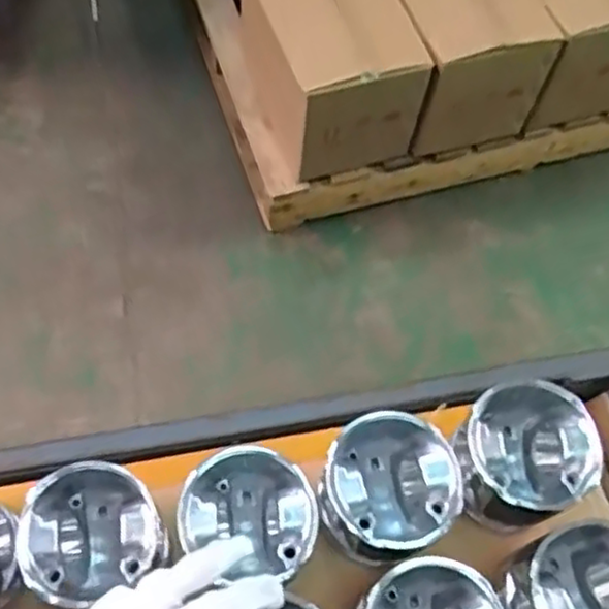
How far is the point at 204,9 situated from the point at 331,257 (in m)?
0.651

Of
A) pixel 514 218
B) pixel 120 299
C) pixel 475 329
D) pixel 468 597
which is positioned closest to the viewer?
pixel 468 597

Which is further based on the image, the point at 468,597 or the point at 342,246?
the point at 342,246

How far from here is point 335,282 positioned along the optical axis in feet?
4.738

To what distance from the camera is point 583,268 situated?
1534 mm

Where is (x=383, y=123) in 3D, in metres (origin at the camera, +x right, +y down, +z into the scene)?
(0.135, -0.310, 1.311)

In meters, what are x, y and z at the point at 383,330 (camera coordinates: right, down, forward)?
(0.141, 0.048, 1.332)

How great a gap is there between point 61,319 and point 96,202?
254 millimetres

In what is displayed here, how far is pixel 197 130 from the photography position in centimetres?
158.7

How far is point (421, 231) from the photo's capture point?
1444mm

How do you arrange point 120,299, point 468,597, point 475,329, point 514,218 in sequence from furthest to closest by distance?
point 514,218 → point 120,299 → point 475,329 → point 468,597

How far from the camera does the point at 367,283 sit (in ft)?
4.663

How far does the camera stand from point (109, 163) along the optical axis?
1.519m

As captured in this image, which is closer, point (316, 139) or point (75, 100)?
point (316, 139)

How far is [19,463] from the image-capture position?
1.859ft

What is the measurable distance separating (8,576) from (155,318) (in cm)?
93.4

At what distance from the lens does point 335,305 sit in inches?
55.55

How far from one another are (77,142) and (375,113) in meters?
0.645

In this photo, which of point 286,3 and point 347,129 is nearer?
point 347,129

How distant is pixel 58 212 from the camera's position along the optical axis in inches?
56.89

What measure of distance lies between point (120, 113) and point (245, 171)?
0.295 meters

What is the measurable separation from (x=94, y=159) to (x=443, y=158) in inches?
27.38

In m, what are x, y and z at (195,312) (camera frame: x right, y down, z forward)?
(-0.212, 0.015, 1.436)
